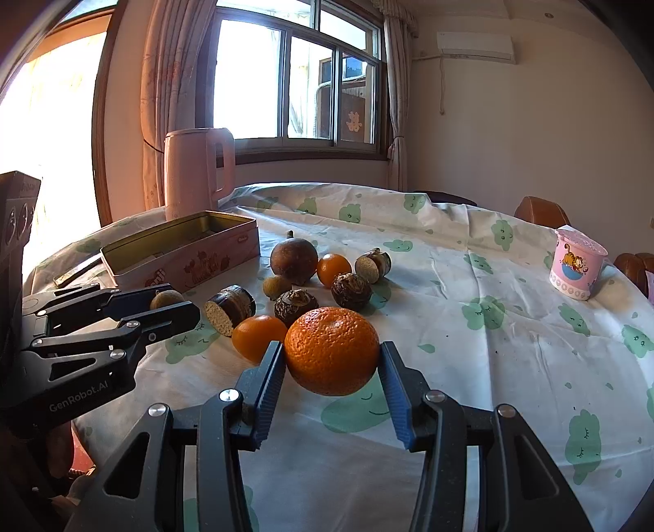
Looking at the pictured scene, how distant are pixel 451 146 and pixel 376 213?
2.29 metres

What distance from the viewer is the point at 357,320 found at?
0.371ft

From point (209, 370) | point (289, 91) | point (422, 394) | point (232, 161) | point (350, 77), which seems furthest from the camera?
point (350, 77)

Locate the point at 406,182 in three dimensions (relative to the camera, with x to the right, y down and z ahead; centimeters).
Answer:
(76.1, -98.9, 228.9)

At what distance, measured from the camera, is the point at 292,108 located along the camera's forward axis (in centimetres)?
141.8

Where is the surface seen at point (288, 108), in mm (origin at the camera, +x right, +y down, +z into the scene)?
(-269, -1134, 1345)

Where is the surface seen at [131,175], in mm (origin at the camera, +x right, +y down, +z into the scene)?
(-905, -485, 802)

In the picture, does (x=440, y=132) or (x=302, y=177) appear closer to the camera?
(x=302, y=177)

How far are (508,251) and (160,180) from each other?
4.053 ft

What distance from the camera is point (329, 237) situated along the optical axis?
0.39 meters

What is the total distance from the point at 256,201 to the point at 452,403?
1.782 feet

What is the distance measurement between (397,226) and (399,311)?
9.60 inches

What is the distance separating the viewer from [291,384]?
0.492 ft

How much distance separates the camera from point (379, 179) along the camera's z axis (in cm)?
222.9

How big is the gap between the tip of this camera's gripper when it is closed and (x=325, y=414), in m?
0.04

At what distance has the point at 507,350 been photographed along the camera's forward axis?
0.555 feet

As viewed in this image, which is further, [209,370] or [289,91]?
[289,91]

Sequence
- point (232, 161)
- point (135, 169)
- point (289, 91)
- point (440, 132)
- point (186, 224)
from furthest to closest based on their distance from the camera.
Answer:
point (440, 132)
point (289, 91)
point (135, 169)
point (232, 161)
point (186, 224)

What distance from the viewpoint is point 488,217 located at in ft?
1.26

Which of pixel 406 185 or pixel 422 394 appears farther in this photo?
pixel 406 185

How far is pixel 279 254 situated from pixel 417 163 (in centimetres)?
259.0

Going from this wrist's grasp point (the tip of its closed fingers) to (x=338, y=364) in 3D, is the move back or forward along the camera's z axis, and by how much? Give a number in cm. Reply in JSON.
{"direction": "back", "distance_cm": 3.1}

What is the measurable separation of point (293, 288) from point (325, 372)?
165 mm

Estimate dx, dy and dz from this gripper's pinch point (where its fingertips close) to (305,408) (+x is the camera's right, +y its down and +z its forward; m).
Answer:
(-0.016, 0.038, 0.005)

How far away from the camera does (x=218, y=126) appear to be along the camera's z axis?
111.5 centimetres

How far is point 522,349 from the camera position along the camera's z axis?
16.9cm

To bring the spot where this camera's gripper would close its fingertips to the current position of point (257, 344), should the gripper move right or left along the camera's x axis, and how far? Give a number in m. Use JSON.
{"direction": "left", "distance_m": 0.047}
